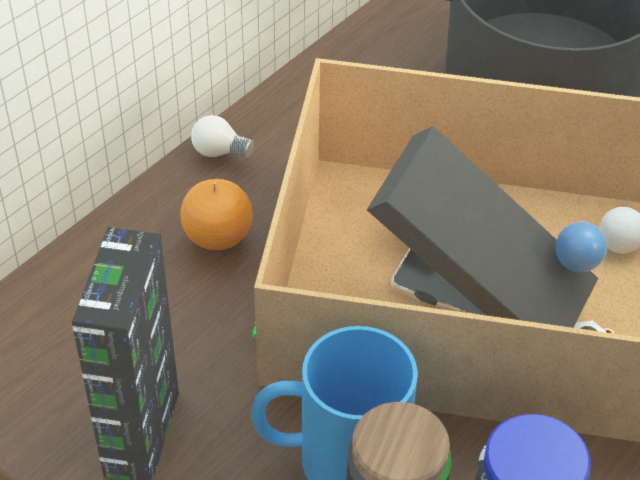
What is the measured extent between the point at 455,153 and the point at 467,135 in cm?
14.2

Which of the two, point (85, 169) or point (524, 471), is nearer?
point (524, 471)

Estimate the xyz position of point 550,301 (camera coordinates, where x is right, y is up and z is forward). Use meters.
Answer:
(0.181, -0.048, 1.026)

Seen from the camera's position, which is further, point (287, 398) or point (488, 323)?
point (287, 398)

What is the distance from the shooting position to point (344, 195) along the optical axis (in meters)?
1.170

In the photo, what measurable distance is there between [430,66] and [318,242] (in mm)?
263

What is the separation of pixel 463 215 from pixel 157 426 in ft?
0.920

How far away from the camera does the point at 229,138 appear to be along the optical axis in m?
1.182

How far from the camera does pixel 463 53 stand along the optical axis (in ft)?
3.973

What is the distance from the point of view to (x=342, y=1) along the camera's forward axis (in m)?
1.437

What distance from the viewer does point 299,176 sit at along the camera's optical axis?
108.0cm

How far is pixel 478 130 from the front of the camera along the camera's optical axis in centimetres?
114.0

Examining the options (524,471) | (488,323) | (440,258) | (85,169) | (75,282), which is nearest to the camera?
(524,471)

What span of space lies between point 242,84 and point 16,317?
15.73 inches

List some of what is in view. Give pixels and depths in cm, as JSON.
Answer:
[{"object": "mug", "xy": [345, 385], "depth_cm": 98.1}]

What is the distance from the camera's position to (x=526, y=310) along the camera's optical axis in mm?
1012

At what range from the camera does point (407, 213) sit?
38.40 inches

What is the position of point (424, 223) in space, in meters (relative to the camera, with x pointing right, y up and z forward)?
(0.079, 0.012, 0.981)
